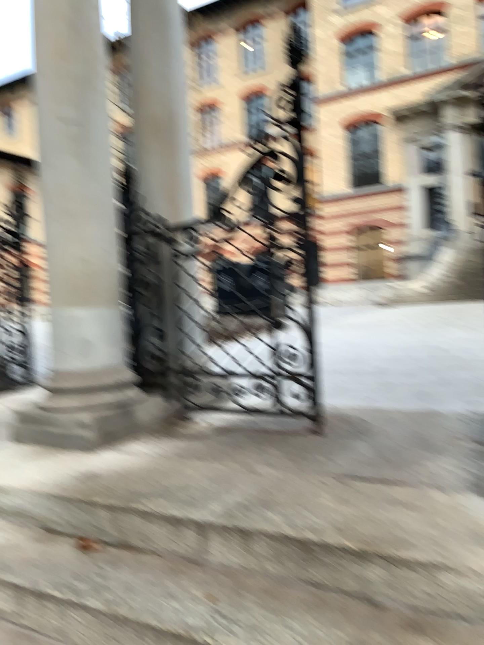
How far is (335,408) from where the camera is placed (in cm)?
307

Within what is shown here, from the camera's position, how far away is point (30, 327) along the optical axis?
15.7ft

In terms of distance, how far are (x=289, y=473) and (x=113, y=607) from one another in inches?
30.8

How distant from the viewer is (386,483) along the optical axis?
1815 mm

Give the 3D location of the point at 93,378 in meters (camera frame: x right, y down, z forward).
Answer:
(-0.73, 0.31, 2.64)

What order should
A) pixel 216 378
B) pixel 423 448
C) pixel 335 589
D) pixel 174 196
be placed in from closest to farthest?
pixel 335 589 → pixel 423 448 → pixel 216 378 → pixel 174 196

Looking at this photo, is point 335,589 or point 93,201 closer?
point 335,589

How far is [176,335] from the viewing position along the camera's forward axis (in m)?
3.34

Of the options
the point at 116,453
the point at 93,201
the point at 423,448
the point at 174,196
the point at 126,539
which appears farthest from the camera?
the point at 174,196

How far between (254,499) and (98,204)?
66.7 inches

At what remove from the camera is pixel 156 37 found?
10.7 ft

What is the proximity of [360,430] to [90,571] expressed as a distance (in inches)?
54.8

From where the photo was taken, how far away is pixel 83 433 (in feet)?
8.30

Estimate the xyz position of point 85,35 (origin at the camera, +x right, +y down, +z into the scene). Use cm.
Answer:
(-77, -139, 267)

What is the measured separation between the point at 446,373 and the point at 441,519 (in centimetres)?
266

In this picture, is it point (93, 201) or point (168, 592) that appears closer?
point (168, 592)

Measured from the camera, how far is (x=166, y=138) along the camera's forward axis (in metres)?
3.31

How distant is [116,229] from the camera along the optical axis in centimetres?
282

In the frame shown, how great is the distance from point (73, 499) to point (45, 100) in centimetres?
188

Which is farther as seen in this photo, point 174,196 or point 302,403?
point 174,196

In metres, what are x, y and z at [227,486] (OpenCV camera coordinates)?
(-0.05, 0.60, 1.88)

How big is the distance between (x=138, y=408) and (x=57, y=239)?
0.98 meters

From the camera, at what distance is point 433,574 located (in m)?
1.33
